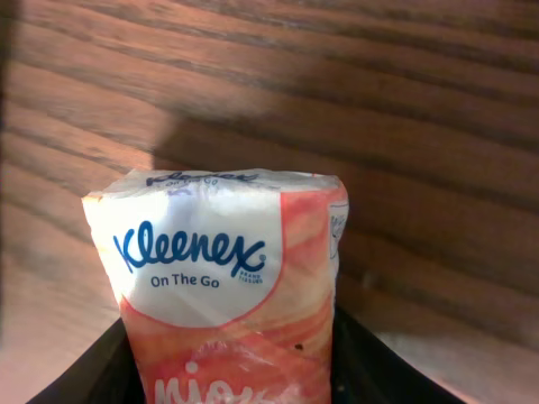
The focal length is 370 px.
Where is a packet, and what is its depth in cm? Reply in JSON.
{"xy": [218, 240], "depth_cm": 7.0}
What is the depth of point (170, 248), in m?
0.072
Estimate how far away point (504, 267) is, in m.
0.080
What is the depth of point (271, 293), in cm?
7.0
